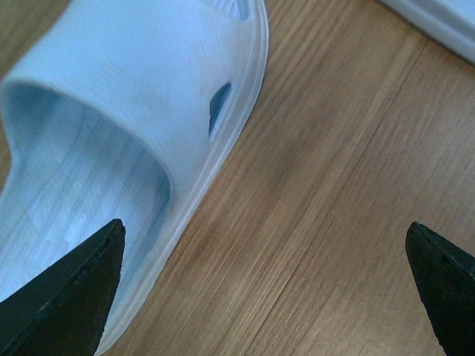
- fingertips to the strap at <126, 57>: 8.1 cm
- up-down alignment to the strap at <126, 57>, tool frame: 3.8 cm up
